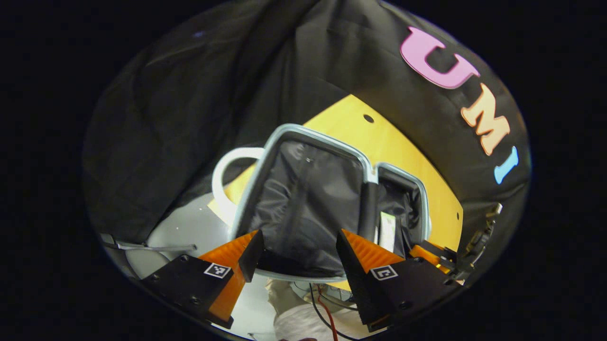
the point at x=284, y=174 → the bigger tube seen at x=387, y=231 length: 30.4 centimetres
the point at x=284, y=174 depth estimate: 27.2 centimetres
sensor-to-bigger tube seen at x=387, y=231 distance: 31.8 centimetres
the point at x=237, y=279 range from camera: 6.5 centimetres
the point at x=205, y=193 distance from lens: 84.4 centimetres
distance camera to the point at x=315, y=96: 73.9 centimetres
